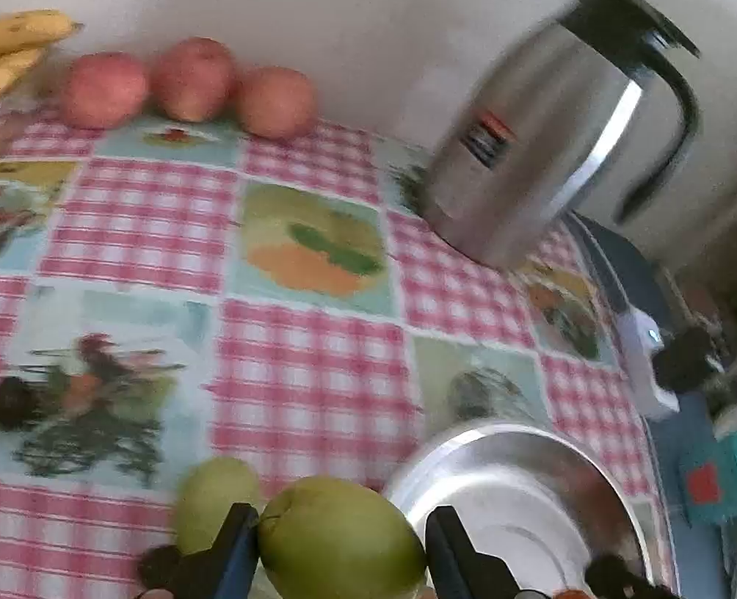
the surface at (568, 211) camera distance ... 37.3 centimetres.
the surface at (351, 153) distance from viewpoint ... 42.8 centimetres.
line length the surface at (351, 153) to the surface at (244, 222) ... 16.2 centimetres.
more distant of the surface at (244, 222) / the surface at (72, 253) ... The surface at (244, 222).
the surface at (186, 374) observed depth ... 23.0 centimetres.
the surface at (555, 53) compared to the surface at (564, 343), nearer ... The surface at (555, 53).
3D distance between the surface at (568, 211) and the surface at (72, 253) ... 38.8 centimetres.
